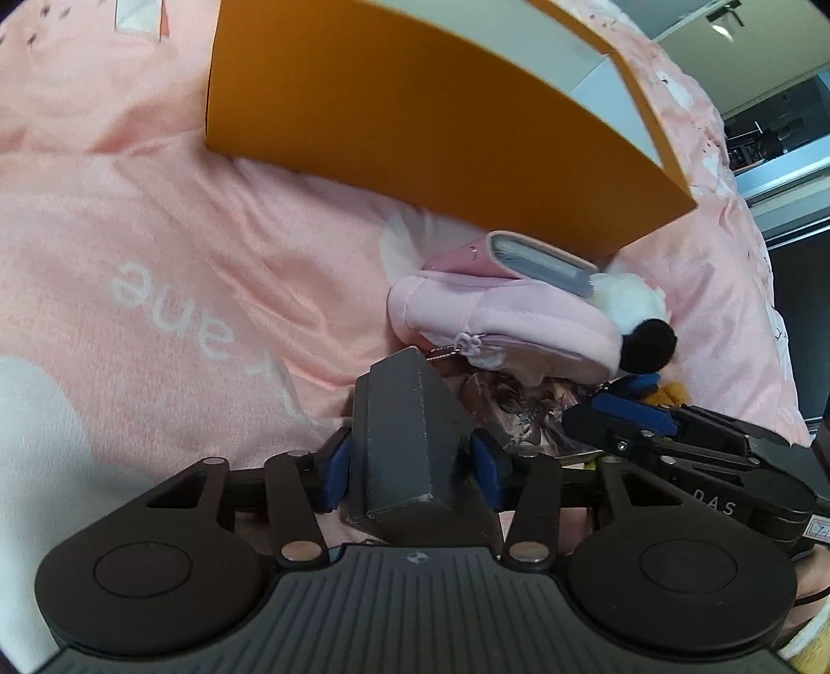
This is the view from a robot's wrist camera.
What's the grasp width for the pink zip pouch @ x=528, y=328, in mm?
Around 49 mm, I'd say.
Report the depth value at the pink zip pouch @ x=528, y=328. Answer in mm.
Roughly 168 mm from the viewpoint.
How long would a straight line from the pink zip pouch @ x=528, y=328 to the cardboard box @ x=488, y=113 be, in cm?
It comes to 10.6 cm.
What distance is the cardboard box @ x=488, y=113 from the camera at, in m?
Close to 0.159 m.
